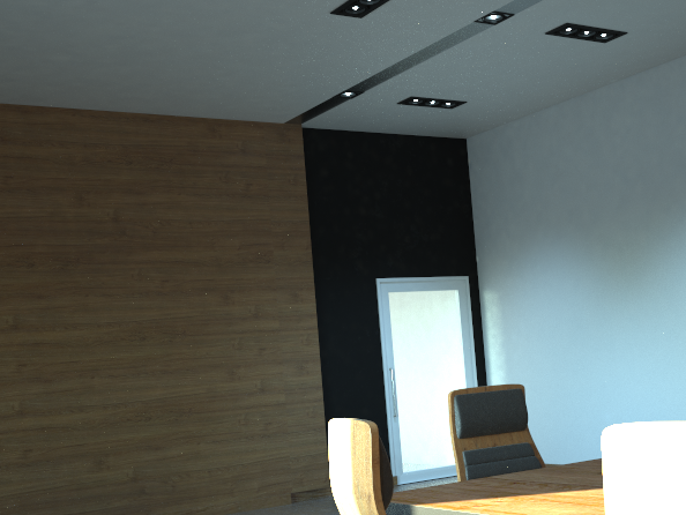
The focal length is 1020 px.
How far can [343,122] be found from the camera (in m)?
10.4

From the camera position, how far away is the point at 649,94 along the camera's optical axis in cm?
918

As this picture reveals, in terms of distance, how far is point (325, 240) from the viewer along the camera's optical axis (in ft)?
34.3

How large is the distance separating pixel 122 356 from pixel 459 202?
13.7 ft

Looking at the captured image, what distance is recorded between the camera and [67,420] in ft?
29.0

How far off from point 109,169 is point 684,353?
5.35 m

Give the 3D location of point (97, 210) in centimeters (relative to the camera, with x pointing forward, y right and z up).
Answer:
(923, -215, 40)

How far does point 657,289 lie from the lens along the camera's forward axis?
29.8 ft

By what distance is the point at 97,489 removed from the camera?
888 centimetres

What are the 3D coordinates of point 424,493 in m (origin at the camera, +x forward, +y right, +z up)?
(3.45, 0.28, -0.81)

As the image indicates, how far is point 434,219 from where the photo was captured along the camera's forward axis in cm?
1117

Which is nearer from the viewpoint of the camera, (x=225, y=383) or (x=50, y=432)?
(x=50, y=432)

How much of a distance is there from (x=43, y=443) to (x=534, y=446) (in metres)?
5.52

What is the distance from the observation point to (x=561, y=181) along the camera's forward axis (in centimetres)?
1018

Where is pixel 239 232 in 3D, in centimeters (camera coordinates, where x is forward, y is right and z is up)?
(988, -98, 23)

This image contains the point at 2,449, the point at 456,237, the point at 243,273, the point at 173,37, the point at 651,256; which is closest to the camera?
the point at 173,37

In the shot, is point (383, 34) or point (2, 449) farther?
point (2, 449)

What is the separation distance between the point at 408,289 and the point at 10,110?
4274 mm

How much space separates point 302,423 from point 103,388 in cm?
197

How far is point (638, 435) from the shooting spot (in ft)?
5.19

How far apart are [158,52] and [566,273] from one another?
15.0ft

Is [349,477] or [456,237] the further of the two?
[456,237]

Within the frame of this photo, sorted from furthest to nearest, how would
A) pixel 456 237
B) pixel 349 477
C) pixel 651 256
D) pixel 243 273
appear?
pixel 456 237 → pixel 243 273 → pixel 651 256 → pixel 349 477
